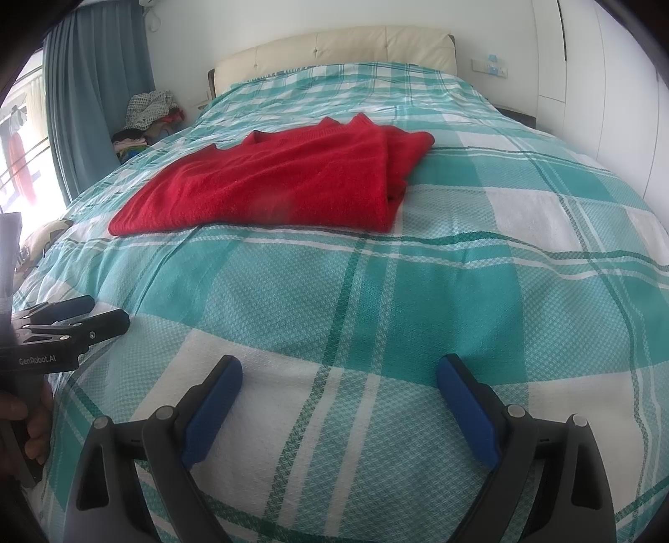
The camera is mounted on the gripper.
Operator: Which is farther from the spot the photo was taken from, the spot at (154, 377) or the spot at (512, 214)?
Robot: Of the two, the spot at (154, 377) and the spot at (512, 214), the farther is the spot at (512, 214).
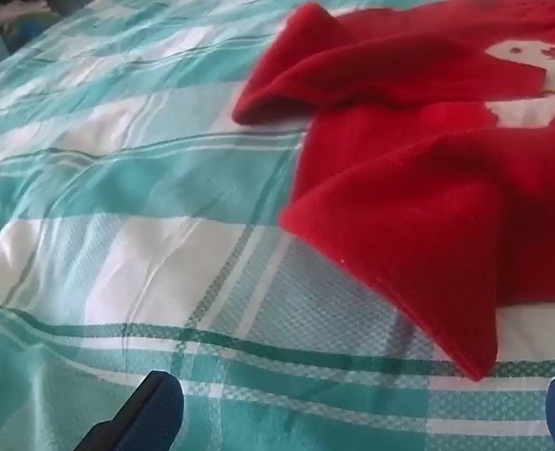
Operator: Which is farther from the spot the photo was taken from, the spot at (108, 316) or the small red knit sweater at (545, 177)?
Robot: Of the two, the spot at (108, 316) and the small red knit sweater at (545, 177), the farther is the spot at (108, 316).
